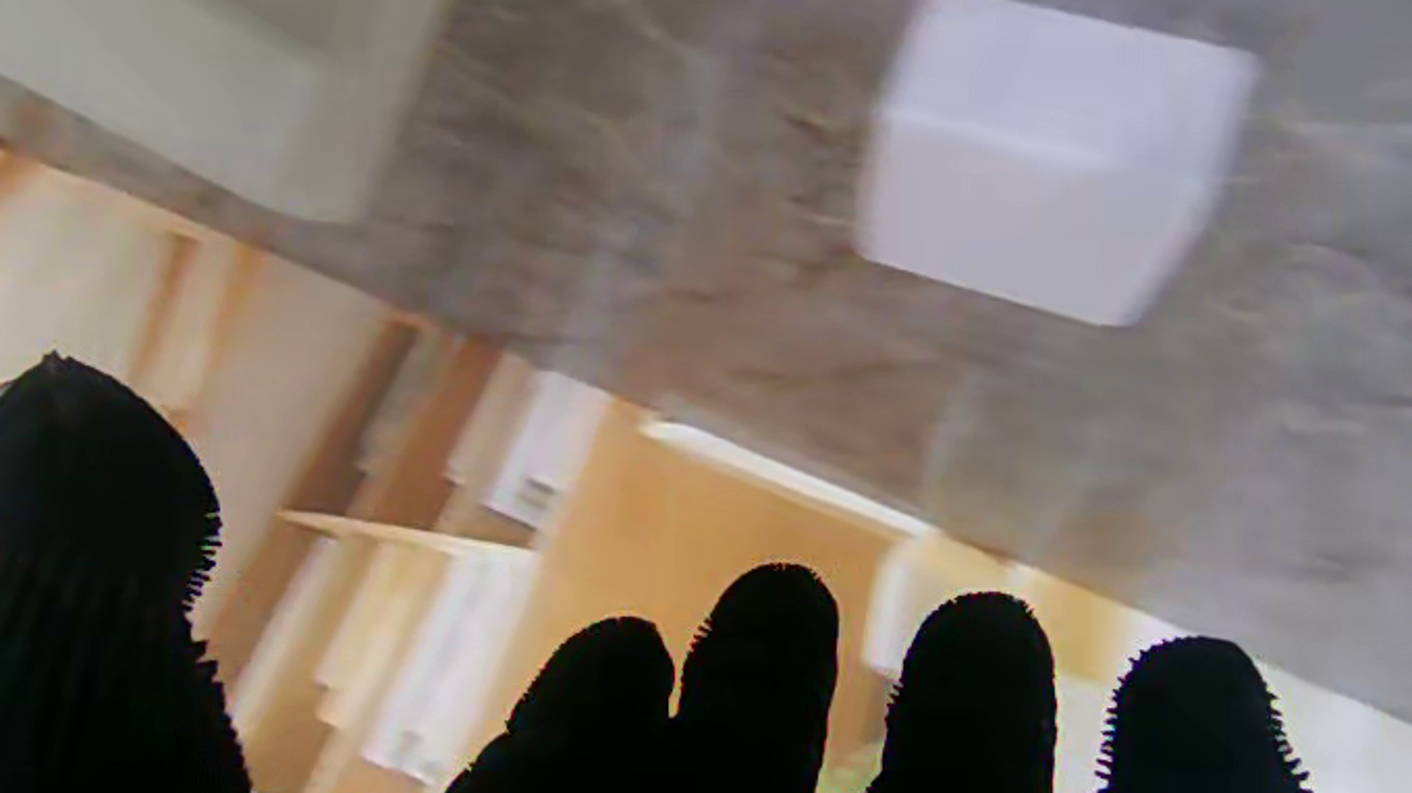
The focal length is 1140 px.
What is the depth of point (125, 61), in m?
0.33
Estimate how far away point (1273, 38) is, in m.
0.19
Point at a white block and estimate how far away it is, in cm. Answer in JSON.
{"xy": [1055, 115], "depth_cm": 19.8}
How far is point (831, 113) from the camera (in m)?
0.26
